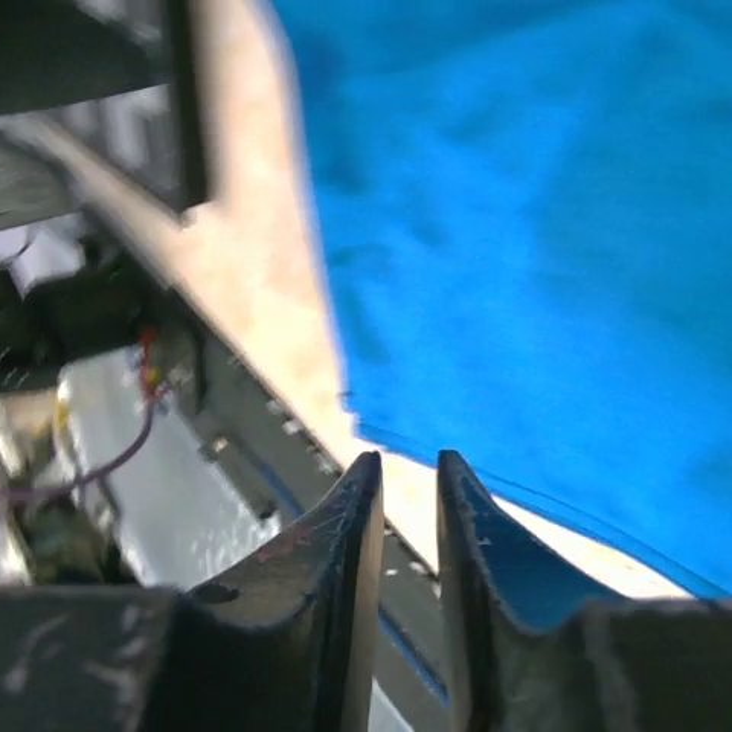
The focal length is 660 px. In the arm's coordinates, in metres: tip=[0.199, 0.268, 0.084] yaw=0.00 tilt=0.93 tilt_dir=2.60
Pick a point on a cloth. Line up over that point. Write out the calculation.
Cloth: pixel (699, 212)
Going straight down, the gripper lands at: (595, 373)
Offset right in the image ≈ 0.024 m
Offset up in the image ≈ 0.051 m
Image right, in the arm's axes = (cos(yaw), sin(yaw)) = (cos(0.00), sin(0.00)) = (1.000, 0.000)
Image up, in the arm's axes = (-sin(yaw), cos(yaw)) = (0.000, 1.000)
Move = offset right * image right + offset up * image up = 0.024 * (1.000, 0.000) + 0.051 * (0.000, 1.000) = (0.024, 0.051) m
Goal = tip + move = (0.199, 0.268) + (0.024, 0.051) = (0.223, 0.319) m
Length of the move = sqrt(0.024^2 + 0.051^2) = 0.056 m
Lined up before moving (within 0.02 m)? 0.056 >= 0.02, so no
